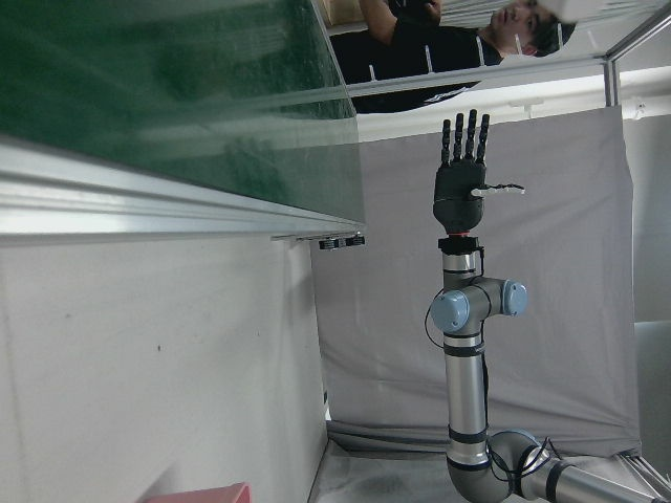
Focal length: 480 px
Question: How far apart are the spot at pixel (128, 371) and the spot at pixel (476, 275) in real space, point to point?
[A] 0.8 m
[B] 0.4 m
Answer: [A] 0.8 m

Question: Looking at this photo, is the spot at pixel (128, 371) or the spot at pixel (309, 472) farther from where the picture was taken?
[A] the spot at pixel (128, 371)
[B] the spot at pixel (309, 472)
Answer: [B] the spot at pixel (309, 472)

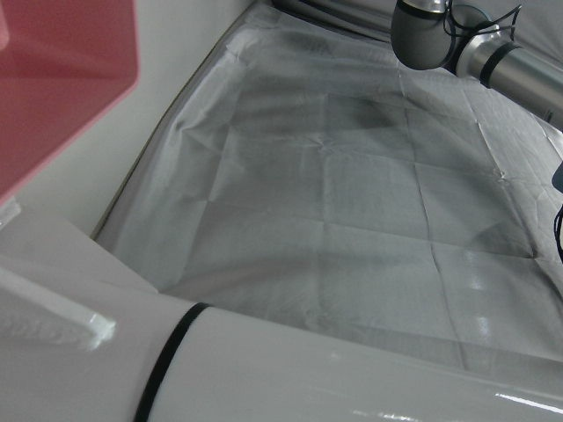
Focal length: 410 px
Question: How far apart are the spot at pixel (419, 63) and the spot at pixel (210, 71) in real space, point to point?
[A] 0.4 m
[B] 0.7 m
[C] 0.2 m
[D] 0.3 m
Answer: [A] 0.4 m

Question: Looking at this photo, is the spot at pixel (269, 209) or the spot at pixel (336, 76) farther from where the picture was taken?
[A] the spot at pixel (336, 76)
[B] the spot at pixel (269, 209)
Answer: [A] the spot at pixel (336, 76)

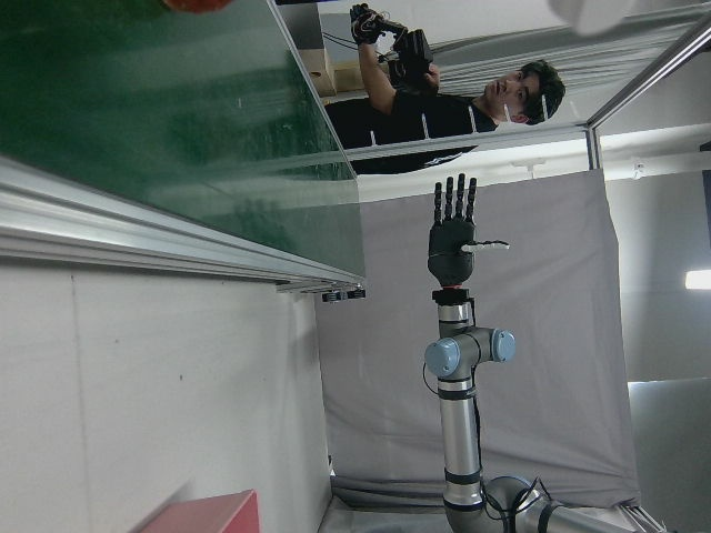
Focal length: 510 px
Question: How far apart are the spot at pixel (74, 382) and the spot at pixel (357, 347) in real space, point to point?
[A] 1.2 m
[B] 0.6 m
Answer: [A] 1.2 m

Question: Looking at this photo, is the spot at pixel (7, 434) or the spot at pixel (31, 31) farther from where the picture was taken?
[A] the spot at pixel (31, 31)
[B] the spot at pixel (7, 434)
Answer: [B] the spot at pixel (7, 434)

